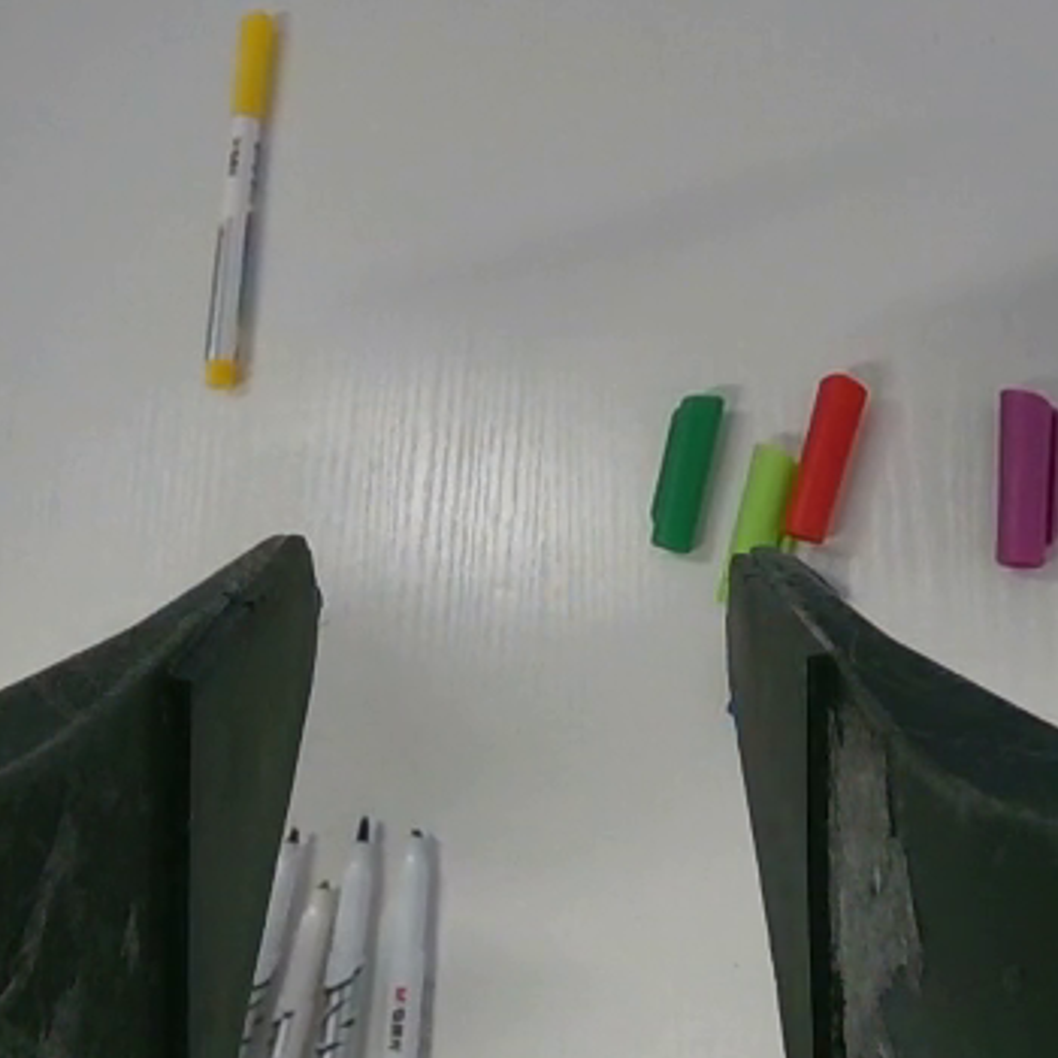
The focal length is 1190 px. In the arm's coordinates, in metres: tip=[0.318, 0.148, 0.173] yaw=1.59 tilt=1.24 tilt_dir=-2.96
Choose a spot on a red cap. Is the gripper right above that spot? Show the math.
Red cap: pixel (841, 400)
Going straight down, the gripper lands at: (842, 685)
Error right in the image ≈ 0.007 m
Error up in the image ≈ 0.069 m
Image right, in the arm's axes = (cos(yaw), sin(yaw)) = (cos(1.59), sin(1.59)) = (-0.019, 1.000)
Image up, in the arm's axes = (-sin(yaw), cos(yaw)) = (-1.000, -0.019)
Move = error right × image right + error up × image up = 0.007 × (-0.019, 1.000) + 0.069 × (-1.000, -0.019) = (-0.069, 0.006) m
Target = tip + move = (0.318, 0.148) + (-0.069, 0.006) = (0.249, 0.154) m
Length of the move = √((-0.069)² + 0.006²) = 0.069 m
Lined up (within 0.02 m)? 0.069 ≥ 0.02, so no
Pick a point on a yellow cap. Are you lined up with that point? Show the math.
Yellow cap: pixel (258, 31)
Going straight down, the gripper lands at: (842, 685)
Error right in the image ≈ -0.193 m
Error up in the image ≈ 0.242 m
Image right, in the arm's axes = (cos(yaw), sin(yaw)) = (cos(1.59), sin(1.59)) = (-0.019, 1.000)
Image up, in the arm's axes = (-sin(yaw), cos(yaw)) = (-1.000, -0.019)
Move = error right × image right + error up × image up = -0.193 × (-0.019, 1.000) + 0.242 × (-1.000, -0.019) = (-0.238, -0.198) m
Target = tip + move = (0.318, 0.148) + (-0.238, -0.198) = (0.080, -0.050) m
Length of the move = √((-0.238)² + (-0.198)²) = 0.310 m
Lined up (within 0.02 m)? 0.310 ≥ 0.02, so no
